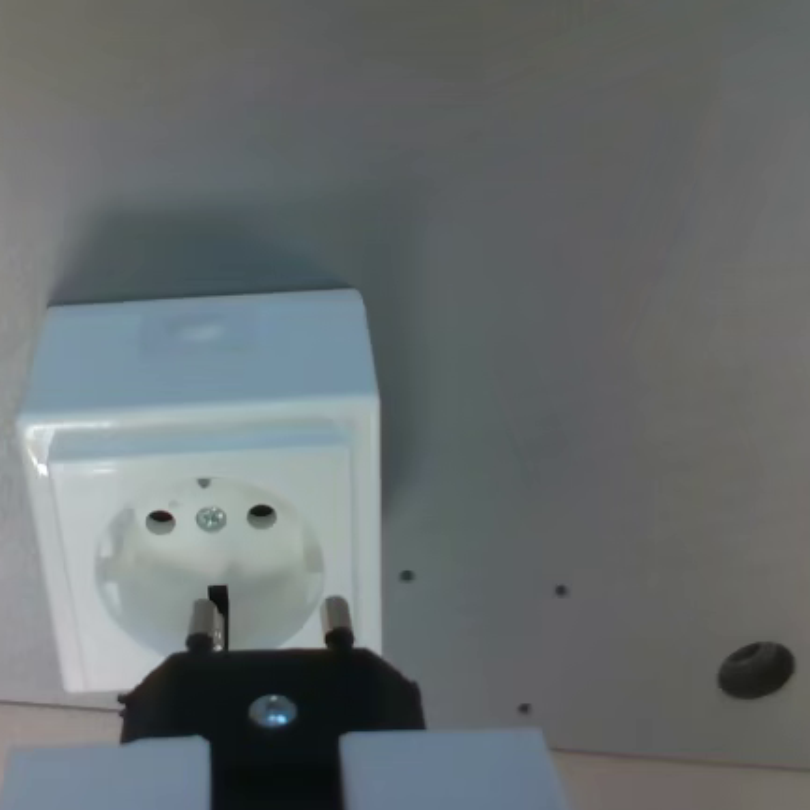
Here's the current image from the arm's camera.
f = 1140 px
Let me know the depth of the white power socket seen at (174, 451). In camera coordinates, the white power socket seen at (174, 451) has a depth of 0.187m.
